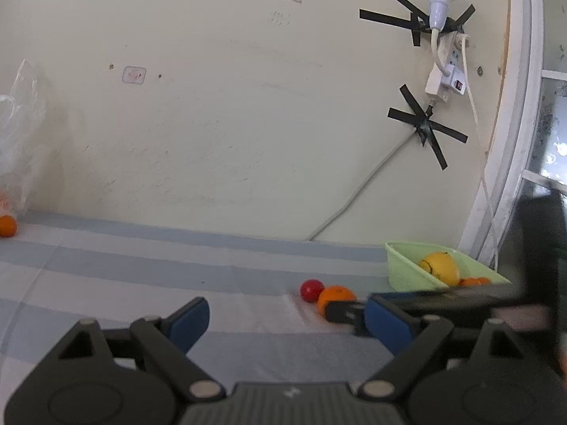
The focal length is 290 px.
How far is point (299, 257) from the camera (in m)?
0.417
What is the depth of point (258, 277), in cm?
32.9
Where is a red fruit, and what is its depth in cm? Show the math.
Location: (312, 288)
Edge pixels: (304, 301), (317, 279)
Span in pixels = √((317 - 304)² + (301 - 279)²) = 26 px
Actual span ≈ 2.5 cm
Depth = focal length × actual span / span in pixels = 290 × 2.5 / 26 = 27.9 cm
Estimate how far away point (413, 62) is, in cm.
43.9
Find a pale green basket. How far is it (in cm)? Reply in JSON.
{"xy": [406, 276], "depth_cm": 33.9}
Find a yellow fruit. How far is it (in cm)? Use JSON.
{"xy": [441, 265], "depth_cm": 34.3}
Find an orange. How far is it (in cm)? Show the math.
Location: (338, 292)
Edge pixels: (317, 305), (349, 289)
Span in pixels = √((349 - 317)² + (305 - 289)²) = 36 px
Actual span ≈ 3.4 cm
Depth = focal length × actual span / span in pixels = 290 × 3.4 / 36 = 27.4 cm
